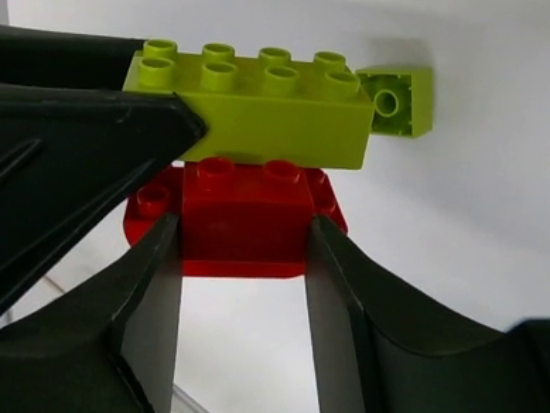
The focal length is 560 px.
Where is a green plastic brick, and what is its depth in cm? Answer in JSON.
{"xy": [267, 106], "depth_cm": 14.0}
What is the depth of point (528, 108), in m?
0.242
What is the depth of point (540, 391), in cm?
3.5
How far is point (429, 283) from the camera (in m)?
0.298
